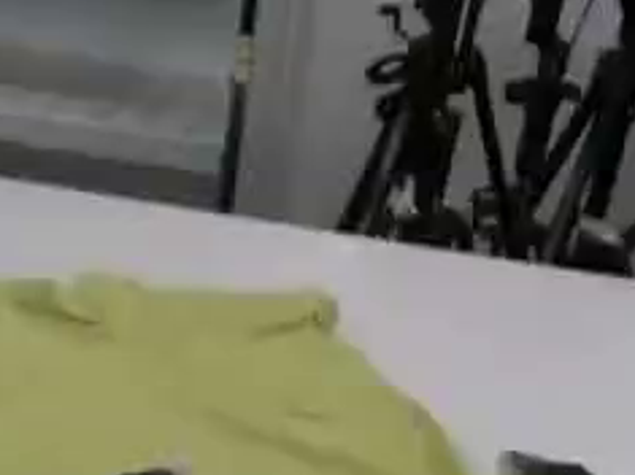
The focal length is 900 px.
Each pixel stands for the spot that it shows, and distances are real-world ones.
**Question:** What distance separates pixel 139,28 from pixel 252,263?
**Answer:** Roughly 94.8 centimetres.

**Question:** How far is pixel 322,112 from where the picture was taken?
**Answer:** Roughly 163.3 centimetres.

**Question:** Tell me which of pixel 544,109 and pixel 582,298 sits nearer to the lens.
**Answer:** Pixel 582,298.

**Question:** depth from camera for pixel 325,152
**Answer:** Roughly 165.1 centimetres.

